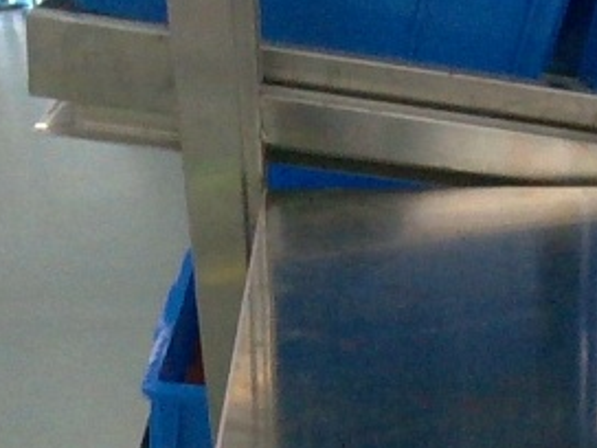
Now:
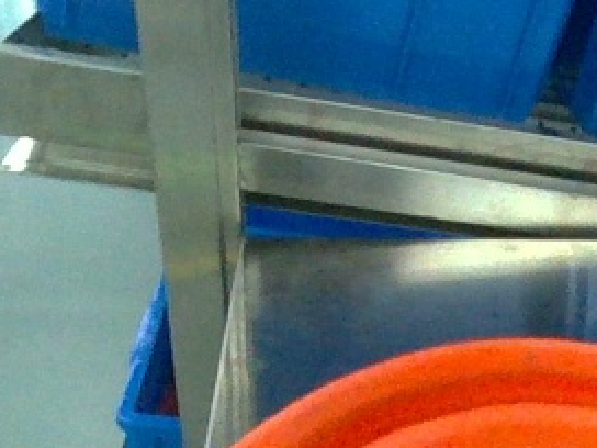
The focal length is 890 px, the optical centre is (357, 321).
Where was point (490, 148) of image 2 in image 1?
[502, 102]
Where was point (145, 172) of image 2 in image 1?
[171, 133]
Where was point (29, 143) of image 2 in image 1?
[62, 106]
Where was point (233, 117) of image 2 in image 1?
[256, 72]
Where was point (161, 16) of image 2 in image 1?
out of view
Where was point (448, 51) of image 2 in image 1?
[460, 15]
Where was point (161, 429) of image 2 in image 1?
[185, 398]
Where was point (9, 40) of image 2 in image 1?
[41, 5]
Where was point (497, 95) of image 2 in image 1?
[508, 58]
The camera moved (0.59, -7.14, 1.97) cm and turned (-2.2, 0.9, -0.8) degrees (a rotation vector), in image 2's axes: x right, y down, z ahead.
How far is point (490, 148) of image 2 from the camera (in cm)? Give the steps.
Same point in image 1: (502, 102)
Lens distortion: small
Without the rotation = (502, 102) rotated by (2.2, -0.9, 0.8) degrees = (492, 68)
Disparity in y = 68 - 148 = -80 px
Pixels from centre = 68 - 321 = -253 px
Depth = (focal length × move down - pixels from centre × move ahead) / disparity = (890 × (-7.14) - (-253) × 1.97) / (-80) = (-6354.6 - (-498.41)) / (-80) = -5856.19 / (-80) = 73.2 cm
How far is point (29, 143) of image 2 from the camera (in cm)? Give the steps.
Same point in image 1: (62, 106)
Lens distortion: small
Without the rotation = (62, 106) rotated by (2.2, -0.9, 0.8) degrees = (47, 64)
Disparity in y = 64 - 143 = -79 px
Pixels from centre = 64 - 321 = -257 px
Depth = (focal length × move down - pixels from centre × move ahead) / disparity = (890 × (-7.14) - (-257) × 1.97) / (-79) = (-6354.6 - (-506.29)) / (-79) = -5848.31 / (-79) = 74.0 cm
